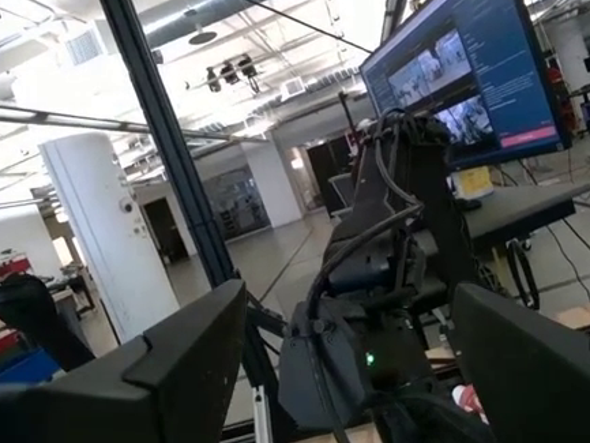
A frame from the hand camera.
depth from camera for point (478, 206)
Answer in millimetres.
around 1188 millimetres
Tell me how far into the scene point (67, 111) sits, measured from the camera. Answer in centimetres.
around 371.6 centimetres
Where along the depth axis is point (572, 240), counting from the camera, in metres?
around 3.357 metres
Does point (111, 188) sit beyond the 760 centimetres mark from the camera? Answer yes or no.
no
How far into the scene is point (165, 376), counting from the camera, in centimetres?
around 6.2 centimetres
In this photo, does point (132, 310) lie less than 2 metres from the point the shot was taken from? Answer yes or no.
no
